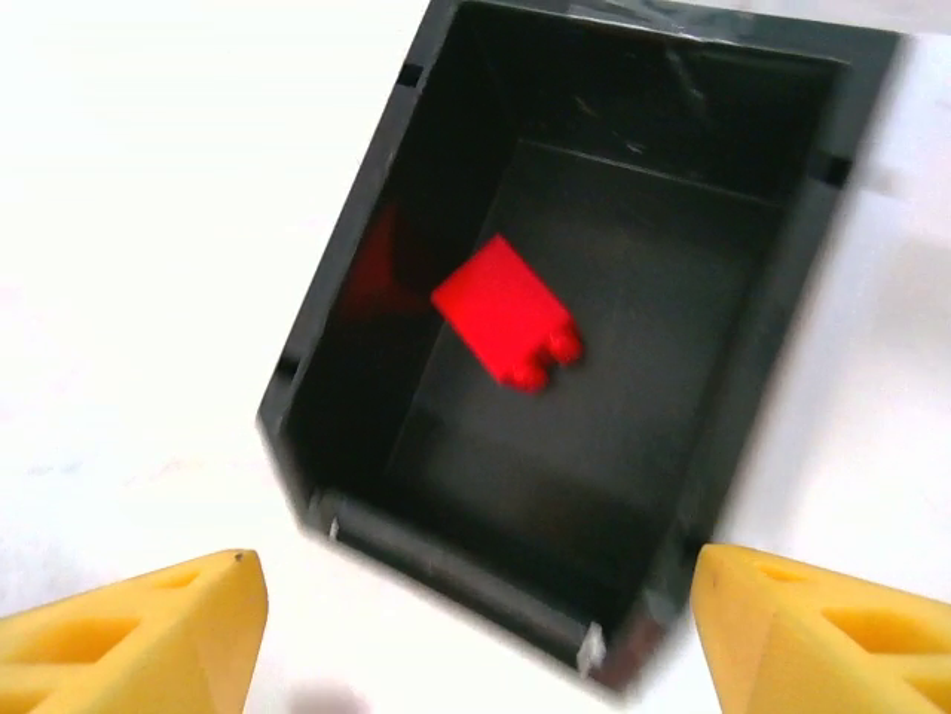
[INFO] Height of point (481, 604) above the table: 3.5 centimetres.
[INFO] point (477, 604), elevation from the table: 3.5 centimetres.
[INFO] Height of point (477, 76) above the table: 4.4 centimetres.
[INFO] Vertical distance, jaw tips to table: 12.5 centimetres.
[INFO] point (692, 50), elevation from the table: 6.9 centimetres.
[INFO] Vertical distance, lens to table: 21.8 centimetres.
